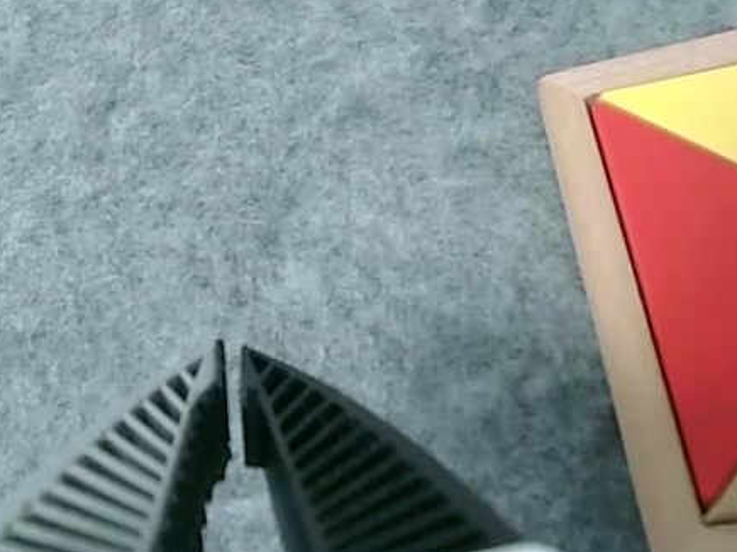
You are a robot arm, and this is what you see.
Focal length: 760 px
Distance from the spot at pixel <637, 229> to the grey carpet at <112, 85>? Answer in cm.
About 16.4 cm.
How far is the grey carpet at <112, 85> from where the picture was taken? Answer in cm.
Close to 23.9 cm.
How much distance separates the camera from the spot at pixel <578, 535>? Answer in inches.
It's roughly 6.3 in from the lens.
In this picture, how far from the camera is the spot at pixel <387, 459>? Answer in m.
Maybe 0.100 m.
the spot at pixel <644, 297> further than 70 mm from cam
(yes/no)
Yes.
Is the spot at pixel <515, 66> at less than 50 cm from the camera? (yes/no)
Yes.
